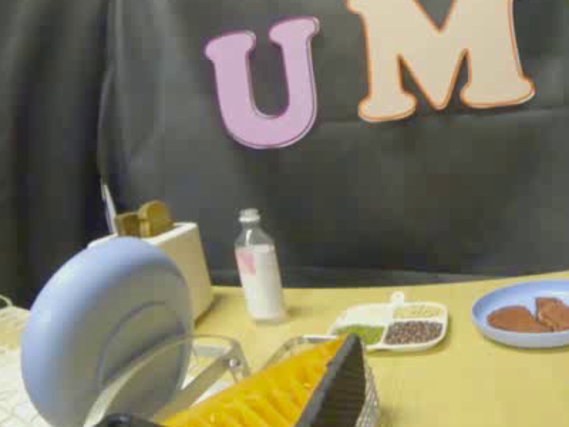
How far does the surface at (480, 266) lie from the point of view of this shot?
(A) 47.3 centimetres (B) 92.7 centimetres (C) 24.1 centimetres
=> B
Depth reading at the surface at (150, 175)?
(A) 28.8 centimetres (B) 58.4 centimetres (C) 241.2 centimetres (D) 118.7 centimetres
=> D
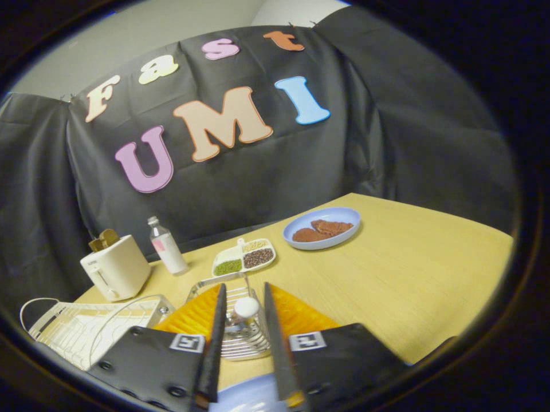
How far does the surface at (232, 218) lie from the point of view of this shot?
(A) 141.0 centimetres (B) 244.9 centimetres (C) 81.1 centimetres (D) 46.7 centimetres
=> C
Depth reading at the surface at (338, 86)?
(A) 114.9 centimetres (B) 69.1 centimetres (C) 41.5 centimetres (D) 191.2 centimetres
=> B
